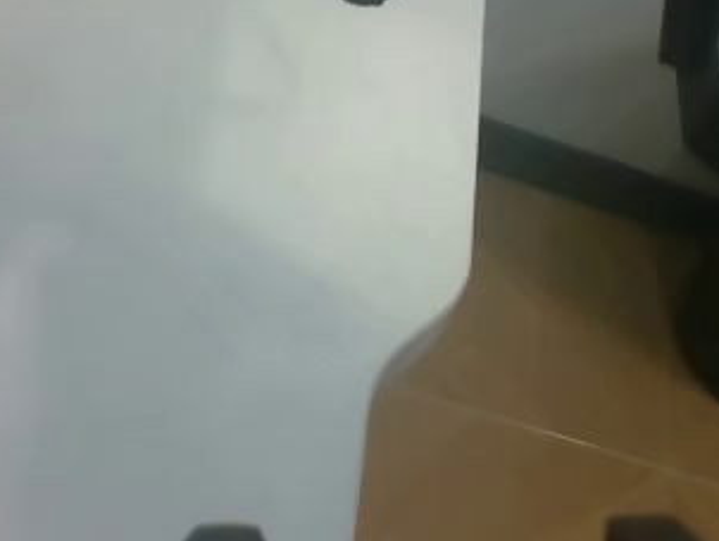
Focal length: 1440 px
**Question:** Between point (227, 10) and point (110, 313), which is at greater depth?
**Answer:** point (227, 10)

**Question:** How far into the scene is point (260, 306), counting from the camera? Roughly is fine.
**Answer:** about 15 inches

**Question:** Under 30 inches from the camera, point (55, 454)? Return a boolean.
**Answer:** true

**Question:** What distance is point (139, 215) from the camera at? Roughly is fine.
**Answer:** about 15 inches

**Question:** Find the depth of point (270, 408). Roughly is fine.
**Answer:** about 14 inches

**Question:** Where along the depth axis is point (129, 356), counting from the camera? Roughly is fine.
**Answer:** about 14 inches

